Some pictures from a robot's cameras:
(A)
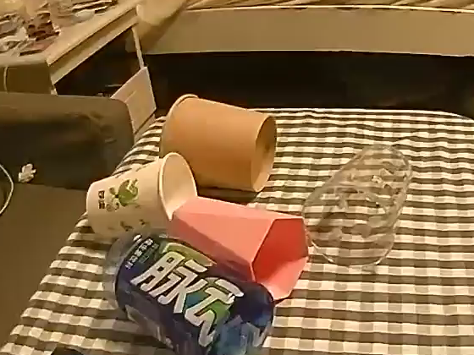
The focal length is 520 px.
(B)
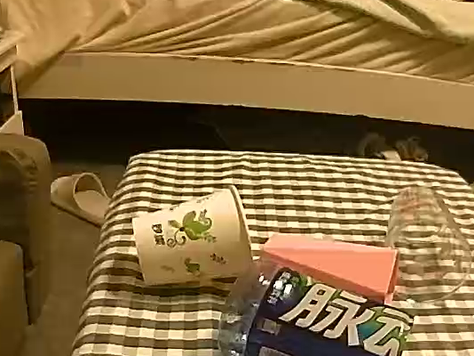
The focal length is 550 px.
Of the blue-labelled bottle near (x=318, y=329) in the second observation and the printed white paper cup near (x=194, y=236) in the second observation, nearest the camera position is the blue-labelled bottle.
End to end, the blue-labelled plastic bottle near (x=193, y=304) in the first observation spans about 11.5 cm.
